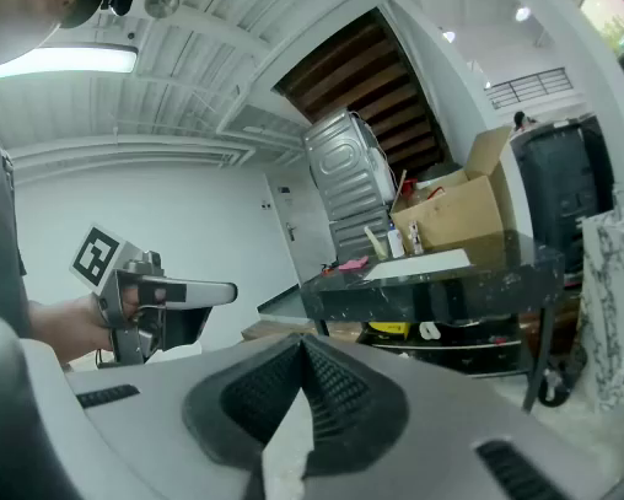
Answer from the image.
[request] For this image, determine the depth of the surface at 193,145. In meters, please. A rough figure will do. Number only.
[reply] 1.7
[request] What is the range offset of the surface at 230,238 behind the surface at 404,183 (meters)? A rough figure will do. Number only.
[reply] 1.1
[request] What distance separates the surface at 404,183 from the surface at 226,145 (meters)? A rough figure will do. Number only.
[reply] 2.1
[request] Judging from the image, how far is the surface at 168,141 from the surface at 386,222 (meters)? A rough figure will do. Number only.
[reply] 2.2
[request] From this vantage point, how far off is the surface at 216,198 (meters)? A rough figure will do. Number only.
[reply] 2.3
